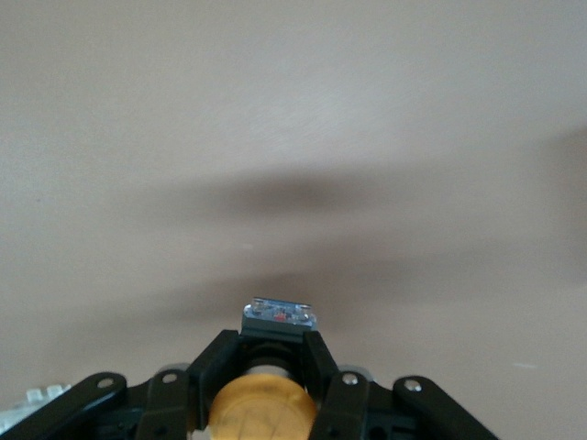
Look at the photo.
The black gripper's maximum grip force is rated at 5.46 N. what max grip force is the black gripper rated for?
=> The black gripper is rated for a maximum grip force of 5.46 N.
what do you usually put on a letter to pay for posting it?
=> a postage stamp
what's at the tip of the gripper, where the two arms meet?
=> a small clear piece
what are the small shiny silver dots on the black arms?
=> They look like the heads of screws or similar fasteners.
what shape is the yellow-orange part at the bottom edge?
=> round, like a disc
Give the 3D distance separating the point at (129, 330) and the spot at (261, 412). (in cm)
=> 18.7 cm
